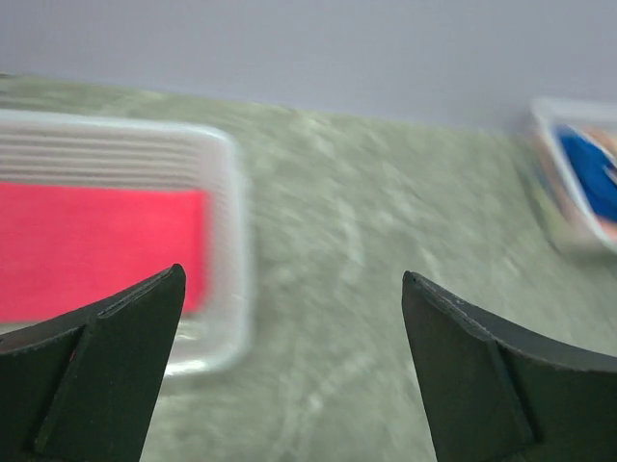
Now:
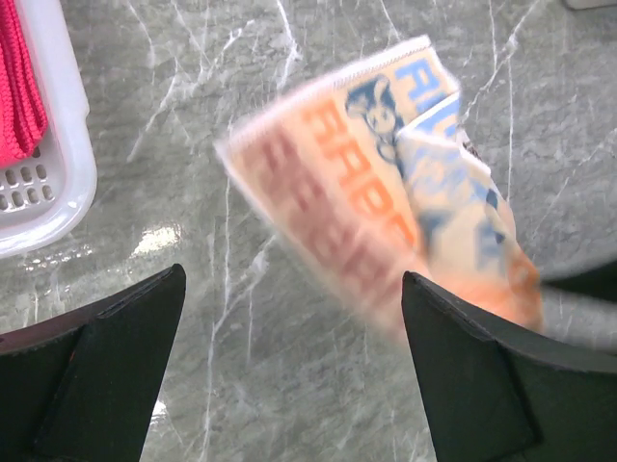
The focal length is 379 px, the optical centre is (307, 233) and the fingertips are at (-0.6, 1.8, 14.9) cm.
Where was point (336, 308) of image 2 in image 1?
[364, 451]
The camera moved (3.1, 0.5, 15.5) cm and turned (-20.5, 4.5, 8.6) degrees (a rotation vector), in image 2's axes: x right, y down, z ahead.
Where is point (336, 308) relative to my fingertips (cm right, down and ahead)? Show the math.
In image 1: (364, 451)
Lens distortion: small, but the shift is too small to rely on once the turn is undone
Depth ≈ 33.1 cm
Right of the camera = (x - centre x) × depth / focal length = (336 - 307) × 33.1 / 379 = 2.5 cm
Down from the camera = (y - centre y) × depth / focal length = (308 - 233) × 33.1 / 379 = 6.6 cm
Offset = (right, down, depth) - fingertips = (2.5, 6.6, 33.1) - (-0.6, 1.8, 14.9) = (3.1, 4.8, 18.2) cm
Between the fingers? no
